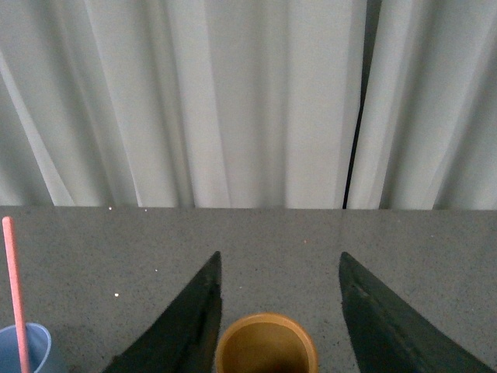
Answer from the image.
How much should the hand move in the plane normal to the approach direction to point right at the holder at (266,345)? right by 0.9 centimetres, down by 20.4 centimetres
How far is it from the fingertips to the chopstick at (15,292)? approximately 30.7 centimetres
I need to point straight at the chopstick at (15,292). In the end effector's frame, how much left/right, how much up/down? left by 23.0 centimetres, down by 16.0 centimetres
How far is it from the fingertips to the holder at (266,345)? approximately 22.9 centimetres
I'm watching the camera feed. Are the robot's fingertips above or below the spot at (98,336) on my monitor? above
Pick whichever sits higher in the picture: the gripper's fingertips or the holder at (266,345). the gripper's fingertips
